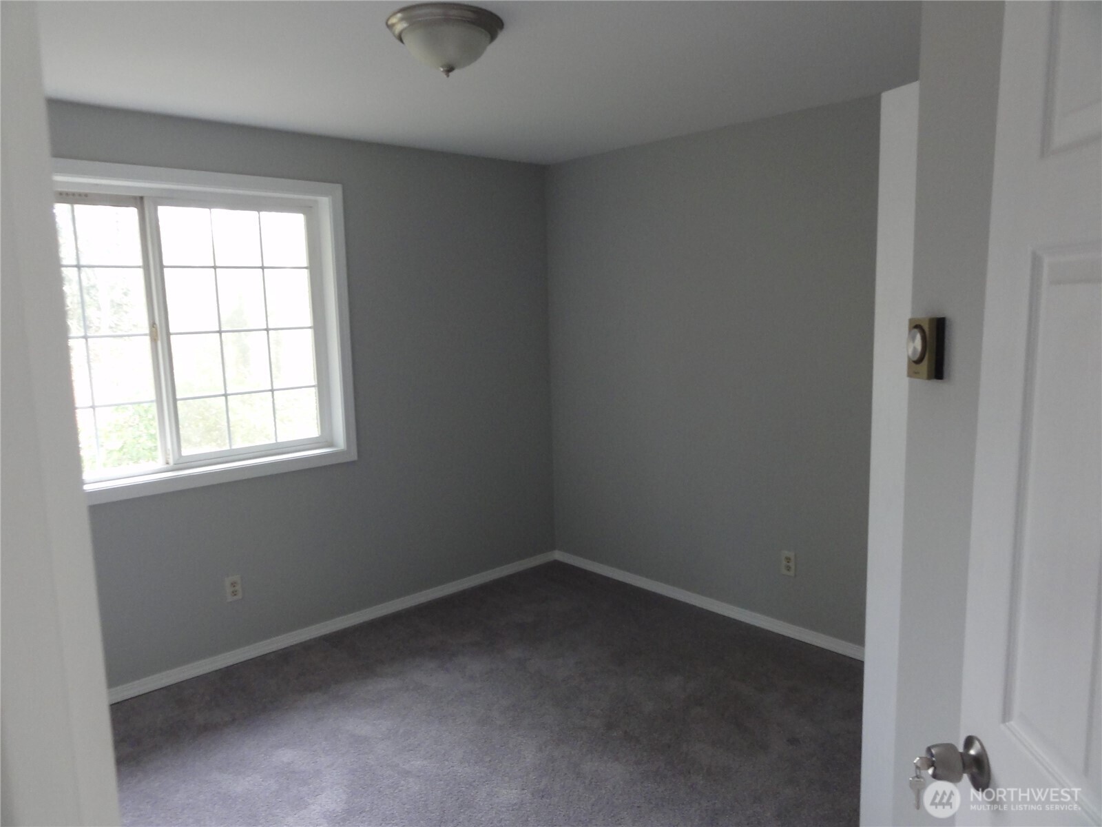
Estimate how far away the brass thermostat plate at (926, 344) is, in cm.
125.6
